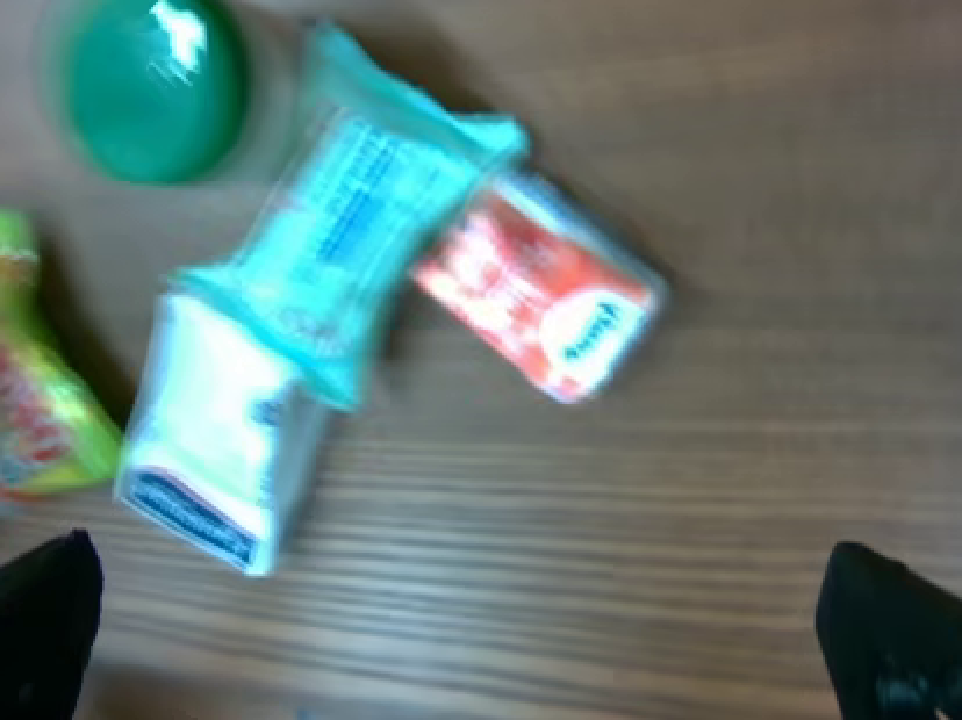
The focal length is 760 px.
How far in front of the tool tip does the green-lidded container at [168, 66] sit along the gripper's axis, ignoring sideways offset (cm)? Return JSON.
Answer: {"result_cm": 16.3}
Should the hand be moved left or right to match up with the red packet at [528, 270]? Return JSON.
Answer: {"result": "right"}
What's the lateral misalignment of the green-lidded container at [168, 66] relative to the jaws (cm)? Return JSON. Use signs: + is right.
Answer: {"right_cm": -8.9}
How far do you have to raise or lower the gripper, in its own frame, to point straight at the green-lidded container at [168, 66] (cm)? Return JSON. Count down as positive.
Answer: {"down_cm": -4.1}
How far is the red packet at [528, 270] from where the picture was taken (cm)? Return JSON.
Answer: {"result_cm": 25.4}
